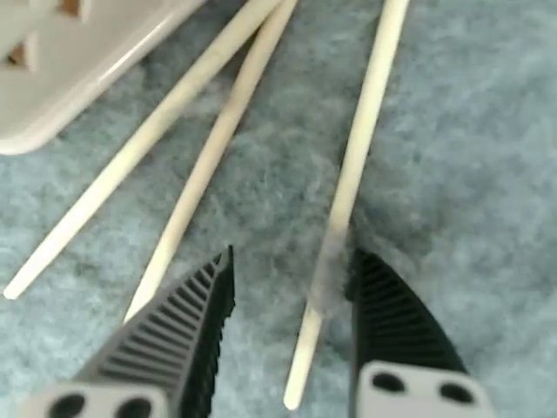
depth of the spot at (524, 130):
4 in
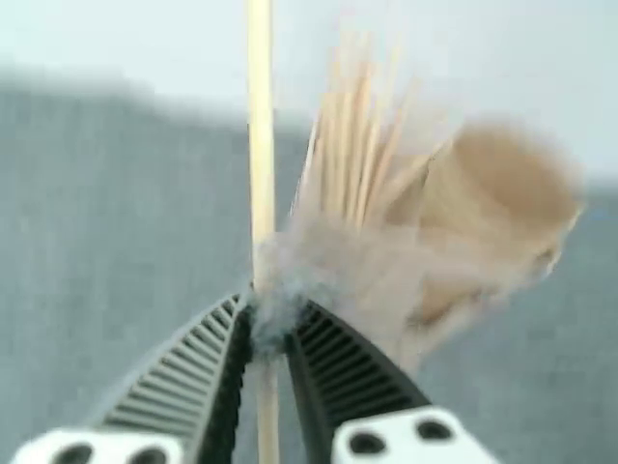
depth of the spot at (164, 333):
12 in
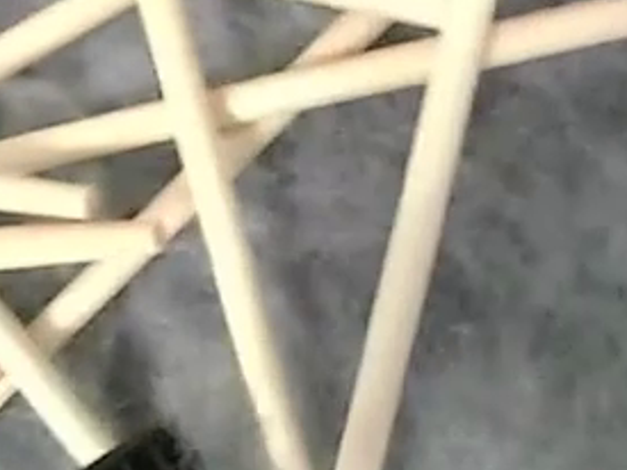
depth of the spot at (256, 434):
6 in
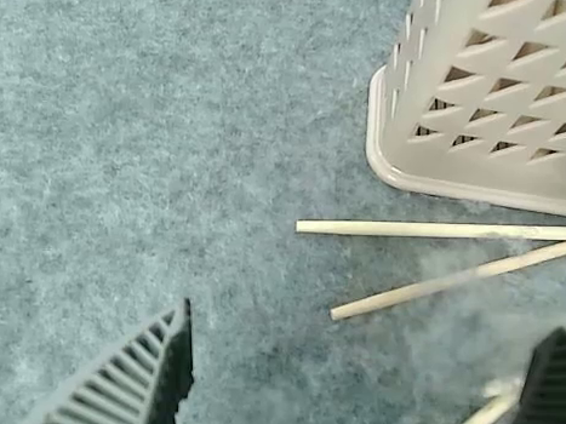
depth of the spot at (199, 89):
9 in
